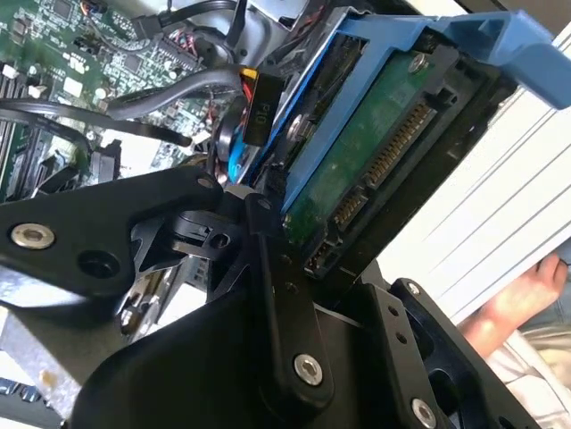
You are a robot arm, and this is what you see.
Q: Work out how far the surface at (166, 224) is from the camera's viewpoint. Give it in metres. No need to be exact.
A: 0.10
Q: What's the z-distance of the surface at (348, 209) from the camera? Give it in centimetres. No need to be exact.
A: 10
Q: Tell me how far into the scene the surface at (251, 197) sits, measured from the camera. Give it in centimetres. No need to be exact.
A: 12
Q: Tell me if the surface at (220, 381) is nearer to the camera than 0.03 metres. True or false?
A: False.
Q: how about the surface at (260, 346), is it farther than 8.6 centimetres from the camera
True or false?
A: False.
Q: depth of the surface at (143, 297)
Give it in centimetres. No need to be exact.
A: 37
